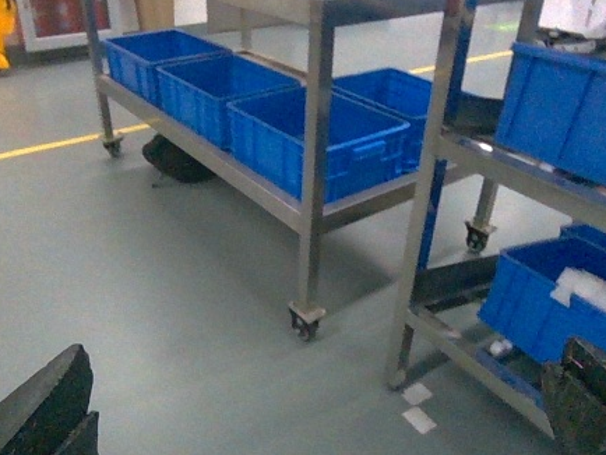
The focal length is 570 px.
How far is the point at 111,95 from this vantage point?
2.258 m

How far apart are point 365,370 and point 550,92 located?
82.6cm

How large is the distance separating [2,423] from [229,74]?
2134 mm

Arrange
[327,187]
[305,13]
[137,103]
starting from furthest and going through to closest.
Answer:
[137,103] → [327,187] → [305,13]

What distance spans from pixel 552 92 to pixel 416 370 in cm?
80.2

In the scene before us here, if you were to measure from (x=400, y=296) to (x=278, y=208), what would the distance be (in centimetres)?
39.0

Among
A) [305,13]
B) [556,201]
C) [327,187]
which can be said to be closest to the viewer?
[556,201]

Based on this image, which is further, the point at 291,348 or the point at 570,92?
the point at 291,348

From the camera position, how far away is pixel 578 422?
0.097 meters

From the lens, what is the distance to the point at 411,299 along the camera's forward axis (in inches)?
49.17

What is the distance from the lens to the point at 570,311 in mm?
1075

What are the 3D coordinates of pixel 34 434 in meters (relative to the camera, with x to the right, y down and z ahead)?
(-0.038, 0.029, 0.077)

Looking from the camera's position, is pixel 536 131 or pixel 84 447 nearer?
pixel 84 447

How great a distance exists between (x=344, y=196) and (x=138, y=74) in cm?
103.9

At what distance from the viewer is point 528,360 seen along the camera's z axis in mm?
1238

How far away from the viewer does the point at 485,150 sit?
99.4cm

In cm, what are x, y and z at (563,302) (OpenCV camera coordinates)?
(48.6, 14.0, 108.1)

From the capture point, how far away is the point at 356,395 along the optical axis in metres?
1.389

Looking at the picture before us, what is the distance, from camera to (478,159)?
0.993m

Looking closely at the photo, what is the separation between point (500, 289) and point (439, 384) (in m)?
0.366

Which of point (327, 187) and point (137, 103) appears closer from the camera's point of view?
point (327, 187)

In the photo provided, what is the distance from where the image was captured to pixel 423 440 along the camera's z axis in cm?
128.5

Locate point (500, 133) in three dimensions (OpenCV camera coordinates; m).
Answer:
(0.346, -0.167, 1.010)
